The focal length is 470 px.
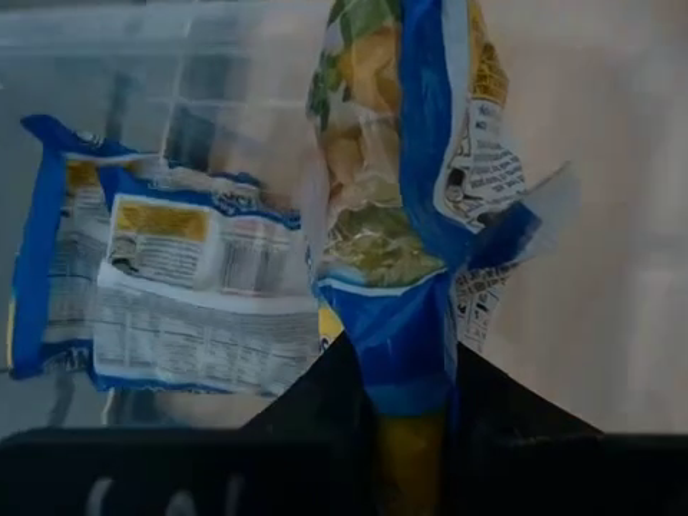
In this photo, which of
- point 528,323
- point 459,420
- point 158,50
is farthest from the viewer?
point 528,323

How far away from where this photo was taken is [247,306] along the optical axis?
0.697ft

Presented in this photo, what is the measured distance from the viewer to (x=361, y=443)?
0.205 ft

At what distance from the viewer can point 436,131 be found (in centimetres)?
8.8

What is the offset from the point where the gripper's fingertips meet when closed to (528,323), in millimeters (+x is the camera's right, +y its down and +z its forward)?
(82, 14, 128)

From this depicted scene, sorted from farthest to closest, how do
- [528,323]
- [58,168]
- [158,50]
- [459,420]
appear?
[528,323] > [58,168] > [158,50] > [459,420]

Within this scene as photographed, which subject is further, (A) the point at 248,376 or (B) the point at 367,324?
(A) the point at 248,376

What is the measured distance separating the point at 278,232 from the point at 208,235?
31mm

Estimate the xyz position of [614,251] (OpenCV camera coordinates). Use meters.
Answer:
(0.132, -0.003, 0.222)

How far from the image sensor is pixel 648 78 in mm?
218

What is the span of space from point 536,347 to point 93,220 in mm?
221

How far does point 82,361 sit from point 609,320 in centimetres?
25.5

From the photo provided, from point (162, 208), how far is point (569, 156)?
19.8 cm

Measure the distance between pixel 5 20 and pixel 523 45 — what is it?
0.226m

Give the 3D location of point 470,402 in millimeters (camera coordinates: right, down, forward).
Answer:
(19, 21, 67)

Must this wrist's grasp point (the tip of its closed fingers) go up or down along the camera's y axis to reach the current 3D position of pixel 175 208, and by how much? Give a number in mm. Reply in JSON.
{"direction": "up", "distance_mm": 42}

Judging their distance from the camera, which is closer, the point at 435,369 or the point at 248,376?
the point at 435,369

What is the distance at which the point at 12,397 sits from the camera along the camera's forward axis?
0.691 feet

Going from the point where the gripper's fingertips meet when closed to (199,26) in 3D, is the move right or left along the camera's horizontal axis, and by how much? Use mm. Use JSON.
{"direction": "left", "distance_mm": 56}

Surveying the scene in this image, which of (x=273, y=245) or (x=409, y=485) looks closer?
(x=409, y=485)

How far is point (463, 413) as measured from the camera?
0.067m

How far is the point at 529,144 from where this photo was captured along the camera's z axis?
23.8cm

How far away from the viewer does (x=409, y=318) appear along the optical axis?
7.6 cm

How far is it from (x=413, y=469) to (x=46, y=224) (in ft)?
0.637

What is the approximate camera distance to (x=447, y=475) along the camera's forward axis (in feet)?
0.244

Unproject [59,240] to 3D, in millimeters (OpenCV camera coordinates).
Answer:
(-124, -8, 204)

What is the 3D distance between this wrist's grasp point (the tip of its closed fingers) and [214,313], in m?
0.125
